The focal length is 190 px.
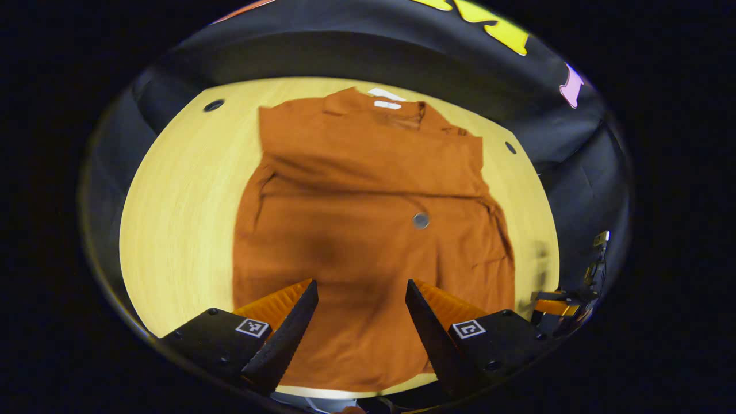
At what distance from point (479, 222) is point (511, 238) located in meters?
0.125

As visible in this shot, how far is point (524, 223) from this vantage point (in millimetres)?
328

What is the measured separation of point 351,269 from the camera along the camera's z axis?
20.3cm

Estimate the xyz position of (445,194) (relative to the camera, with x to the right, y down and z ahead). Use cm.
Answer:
(12.1, -3.0, 26.7)

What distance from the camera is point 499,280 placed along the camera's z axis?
0.234 m

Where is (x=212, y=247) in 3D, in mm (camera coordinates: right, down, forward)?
(-218, 59, 186)

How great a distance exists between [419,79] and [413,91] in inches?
1.84

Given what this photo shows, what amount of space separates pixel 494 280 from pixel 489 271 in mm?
25

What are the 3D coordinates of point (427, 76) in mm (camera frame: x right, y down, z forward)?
(134, -340, 286)

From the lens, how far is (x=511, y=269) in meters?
0.248

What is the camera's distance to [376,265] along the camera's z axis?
0.209 meters

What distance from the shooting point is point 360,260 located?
0.209m

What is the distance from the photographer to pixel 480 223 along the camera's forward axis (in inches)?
10.41

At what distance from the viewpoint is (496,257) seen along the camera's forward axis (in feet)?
0.820

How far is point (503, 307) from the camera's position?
211mm
